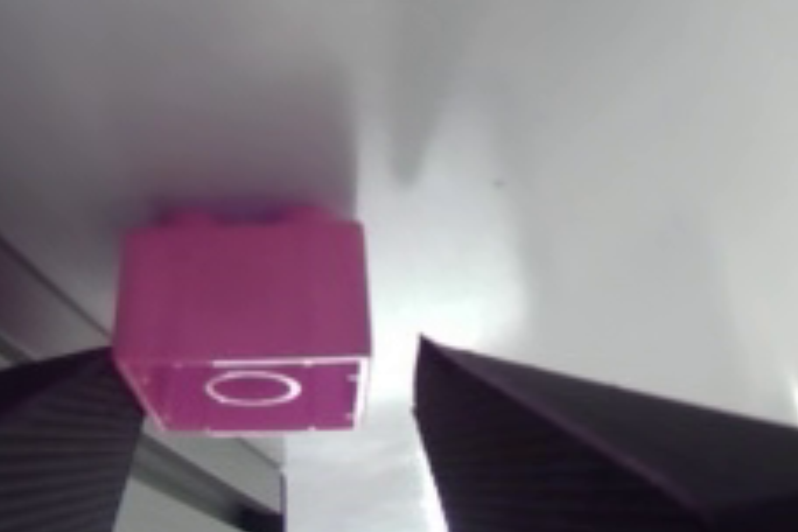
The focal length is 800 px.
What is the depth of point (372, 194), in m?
0.106
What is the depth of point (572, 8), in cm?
7.9
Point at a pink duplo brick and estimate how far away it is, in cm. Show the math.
Location: (246, 320)
Opposite edges: (117, 322), (369, 322)
Span in pixels = 369 - 117 = 252 px
Real span ≈ 3.5 cm
Depth = focal length * real span / span in pixels = 800 * 3.5 / 252 = 11.1 cm
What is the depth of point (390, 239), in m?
0.115
